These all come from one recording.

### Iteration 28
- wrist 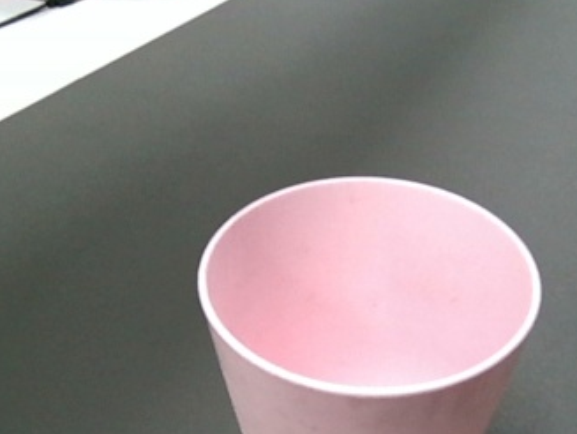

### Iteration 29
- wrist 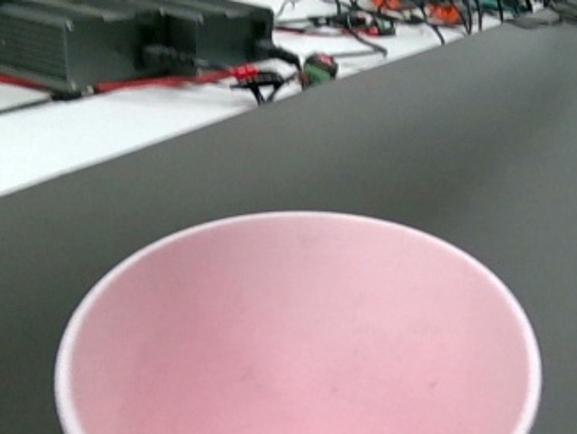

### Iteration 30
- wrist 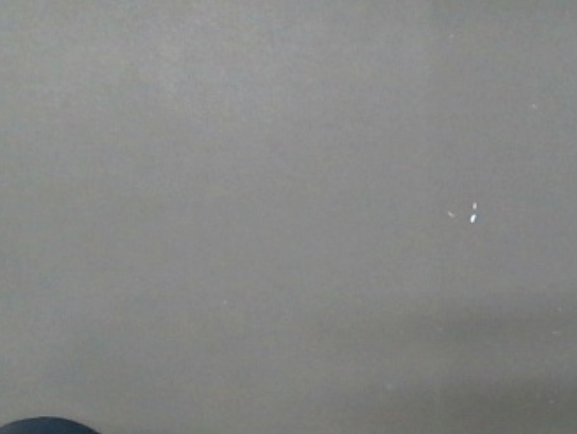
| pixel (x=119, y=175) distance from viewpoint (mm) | 600 |
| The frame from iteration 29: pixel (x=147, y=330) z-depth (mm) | 118 |
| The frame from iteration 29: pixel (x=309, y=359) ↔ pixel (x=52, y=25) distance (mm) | 477 |
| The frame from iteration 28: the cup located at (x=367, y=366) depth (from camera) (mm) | 205 |
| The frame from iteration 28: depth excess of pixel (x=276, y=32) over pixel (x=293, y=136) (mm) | 136 |
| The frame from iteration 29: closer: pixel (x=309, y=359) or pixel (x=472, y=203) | pixel (x=309, y=359) |
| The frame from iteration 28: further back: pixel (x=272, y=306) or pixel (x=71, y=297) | pixel (x=71, y=297) |
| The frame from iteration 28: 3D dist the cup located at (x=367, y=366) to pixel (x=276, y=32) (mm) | 364 |
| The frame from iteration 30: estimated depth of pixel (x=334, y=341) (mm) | 599 |
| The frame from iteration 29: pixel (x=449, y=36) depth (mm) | 1040 |
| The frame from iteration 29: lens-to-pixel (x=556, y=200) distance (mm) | 439 |
